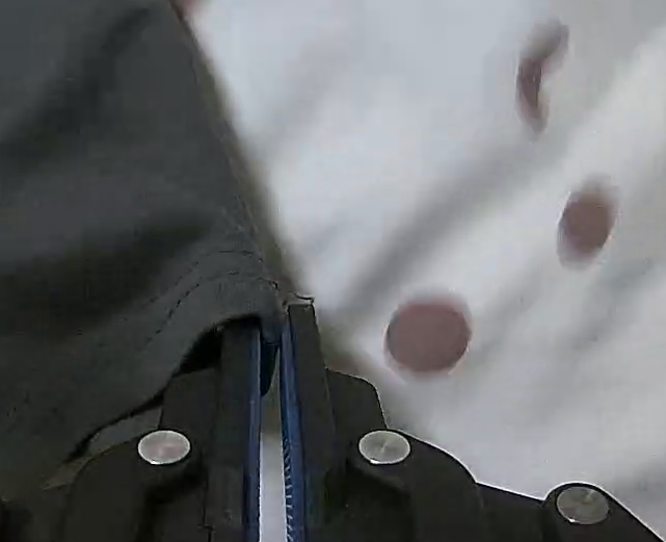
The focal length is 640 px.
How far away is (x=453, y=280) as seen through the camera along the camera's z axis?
151mm

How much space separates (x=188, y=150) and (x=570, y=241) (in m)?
0.10

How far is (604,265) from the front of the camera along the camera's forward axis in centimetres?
14.7

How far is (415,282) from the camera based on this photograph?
0.497 ft

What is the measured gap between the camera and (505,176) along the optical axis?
0.15 metres

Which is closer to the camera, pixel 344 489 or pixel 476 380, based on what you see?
pixel 344 489

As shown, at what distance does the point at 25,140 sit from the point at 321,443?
0.12m

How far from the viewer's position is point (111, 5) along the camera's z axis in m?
0.17

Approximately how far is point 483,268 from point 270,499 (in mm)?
72

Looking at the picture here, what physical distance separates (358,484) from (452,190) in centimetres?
9.1

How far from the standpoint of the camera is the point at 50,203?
0.505 feet

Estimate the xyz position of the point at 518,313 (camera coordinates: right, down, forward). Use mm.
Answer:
(44, 11, 148)

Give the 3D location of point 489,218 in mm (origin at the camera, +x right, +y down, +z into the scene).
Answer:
(38, -12, 152)

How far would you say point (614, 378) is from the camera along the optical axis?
144 mm

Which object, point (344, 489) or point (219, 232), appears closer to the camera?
point (344, 489)

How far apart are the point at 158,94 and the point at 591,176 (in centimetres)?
11.5

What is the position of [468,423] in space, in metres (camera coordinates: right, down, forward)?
(0.032, 0.036, 0.146)

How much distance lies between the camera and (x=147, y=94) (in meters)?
0.16

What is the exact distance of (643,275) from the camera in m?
0.15

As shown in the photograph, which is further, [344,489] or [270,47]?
[270,47]

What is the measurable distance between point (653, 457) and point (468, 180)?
84 millimetres
